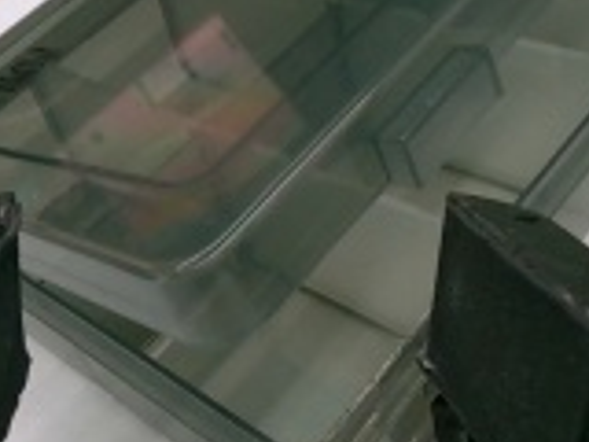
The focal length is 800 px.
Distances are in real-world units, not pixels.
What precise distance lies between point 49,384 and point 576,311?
0.437 feet

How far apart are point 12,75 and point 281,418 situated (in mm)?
109

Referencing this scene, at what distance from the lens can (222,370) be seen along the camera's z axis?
17.3cm

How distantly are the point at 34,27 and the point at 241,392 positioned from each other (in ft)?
0.358

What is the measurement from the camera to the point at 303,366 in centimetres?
17.1

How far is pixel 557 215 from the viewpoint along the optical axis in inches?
6.25

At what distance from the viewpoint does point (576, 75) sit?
0.215 m

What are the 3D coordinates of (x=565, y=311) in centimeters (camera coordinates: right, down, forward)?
(2.5, 0.9, 8.0)

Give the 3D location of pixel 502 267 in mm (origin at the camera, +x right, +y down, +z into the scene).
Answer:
(22, 5, 91)

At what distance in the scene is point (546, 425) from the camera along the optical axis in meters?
0.083

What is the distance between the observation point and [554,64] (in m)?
0.220

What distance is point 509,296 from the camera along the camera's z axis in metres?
0.089

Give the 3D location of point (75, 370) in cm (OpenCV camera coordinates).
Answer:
(-5.1, 3.5, 18.0)

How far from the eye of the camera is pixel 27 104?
0.639ft

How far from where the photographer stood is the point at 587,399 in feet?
0.254
